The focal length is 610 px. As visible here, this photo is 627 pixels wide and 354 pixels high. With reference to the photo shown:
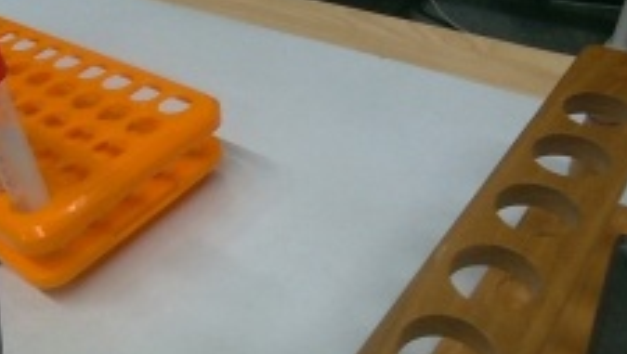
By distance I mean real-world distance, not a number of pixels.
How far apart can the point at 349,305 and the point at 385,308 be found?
1.5 centimetres

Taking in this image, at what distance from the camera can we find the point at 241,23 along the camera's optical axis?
48.2 cm

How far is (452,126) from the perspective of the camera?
1.198ft

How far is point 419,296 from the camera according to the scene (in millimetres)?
158

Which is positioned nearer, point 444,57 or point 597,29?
point 444,57

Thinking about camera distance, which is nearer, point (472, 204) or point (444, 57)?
point (472, 204)

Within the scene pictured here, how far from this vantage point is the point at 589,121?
0.771ft

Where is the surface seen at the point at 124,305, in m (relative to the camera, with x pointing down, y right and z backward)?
(0.058, -0.086, -0.264)

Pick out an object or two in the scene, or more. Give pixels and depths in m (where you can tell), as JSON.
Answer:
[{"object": "orange rack", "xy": [101, 110], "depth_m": 0.304}, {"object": "wooden rack", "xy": [502, 277]}]

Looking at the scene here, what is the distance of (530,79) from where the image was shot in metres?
0.440

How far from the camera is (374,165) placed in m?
0.338

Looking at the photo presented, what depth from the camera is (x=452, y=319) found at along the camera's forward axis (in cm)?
15.3

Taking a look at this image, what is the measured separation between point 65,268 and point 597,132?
211 mm

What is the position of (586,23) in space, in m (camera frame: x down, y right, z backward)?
(-0.418, 0.743, -1.822)

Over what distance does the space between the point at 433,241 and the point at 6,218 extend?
0.192m

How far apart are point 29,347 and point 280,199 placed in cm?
14.2

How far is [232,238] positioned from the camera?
0.297 meters

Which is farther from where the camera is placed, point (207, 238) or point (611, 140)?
point (207, 238)
